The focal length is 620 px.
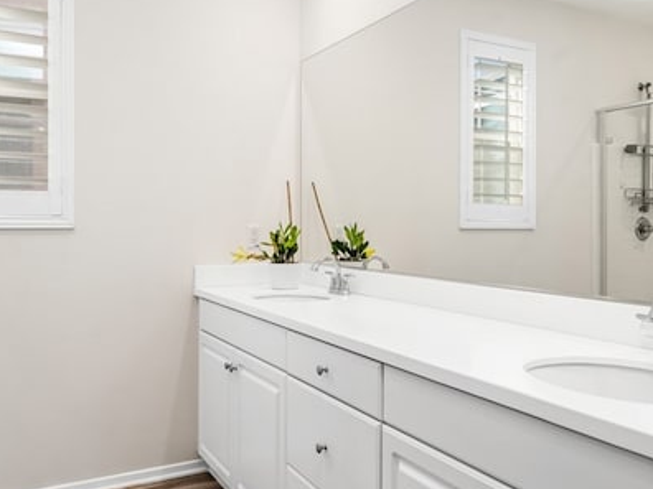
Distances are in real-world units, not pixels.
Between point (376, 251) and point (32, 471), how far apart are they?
1.63 metres

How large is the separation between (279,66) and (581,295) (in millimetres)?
1957

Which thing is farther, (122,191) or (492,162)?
(122,191)

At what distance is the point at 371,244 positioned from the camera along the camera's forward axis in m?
2.53

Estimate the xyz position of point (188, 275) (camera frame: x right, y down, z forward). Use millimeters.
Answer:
(-607, 140, 2794)

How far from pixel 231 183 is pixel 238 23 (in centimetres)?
74

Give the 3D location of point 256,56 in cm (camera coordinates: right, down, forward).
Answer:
(-33, -89, 296)

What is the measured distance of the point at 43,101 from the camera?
8.28 ft

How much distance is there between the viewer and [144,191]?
2707 mm

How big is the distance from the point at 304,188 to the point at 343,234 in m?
0.44

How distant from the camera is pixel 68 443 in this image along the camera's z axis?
2.60 meters

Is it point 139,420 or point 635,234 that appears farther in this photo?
point 139,420

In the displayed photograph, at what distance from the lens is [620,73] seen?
1467 millimetres

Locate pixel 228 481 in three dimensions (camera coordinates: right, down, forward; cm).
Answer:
(-37, 91, 239)

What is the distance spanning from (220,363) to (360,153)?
1.03 m

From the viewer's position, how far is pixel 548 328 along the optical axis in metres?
1.66

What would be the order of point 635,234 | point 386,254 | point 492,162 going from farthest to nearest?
1. point 386,254
2. point 492,162
3. point 635,234

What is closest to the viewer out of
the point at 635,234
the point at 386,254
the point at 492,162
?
the point at 635,234

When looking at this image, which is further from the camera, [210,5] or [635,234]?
[210,5]

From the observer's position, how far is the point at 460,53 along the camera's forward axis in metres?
2.03

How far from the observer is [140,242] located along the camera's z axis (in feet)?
8.87

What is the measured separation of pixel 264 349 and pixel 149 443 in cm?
105

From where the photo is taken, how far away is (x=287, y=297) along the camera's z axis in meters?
2.53
